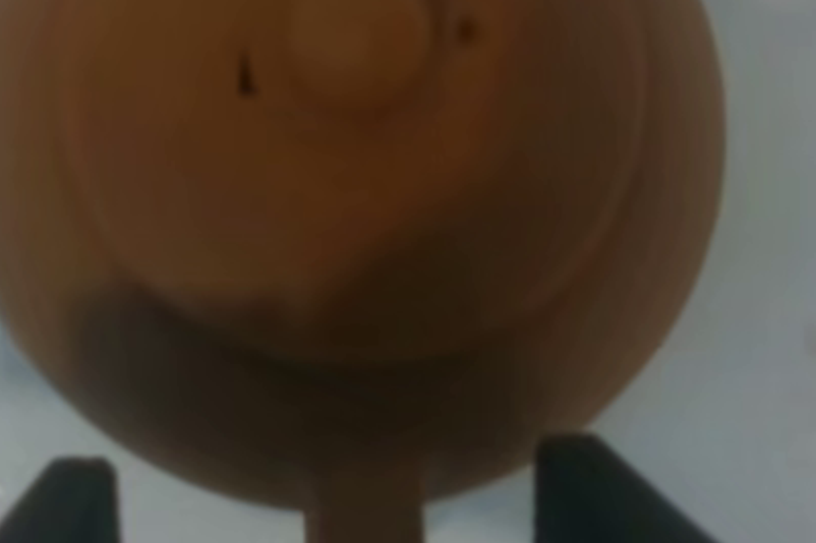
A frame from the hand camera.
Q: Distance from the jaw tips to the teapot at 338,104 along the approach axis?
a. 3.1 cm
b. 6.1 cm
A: b
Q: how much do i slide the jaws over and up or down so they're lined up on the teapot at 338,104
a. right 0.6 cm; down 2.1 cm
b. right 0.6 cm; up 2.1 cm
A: b
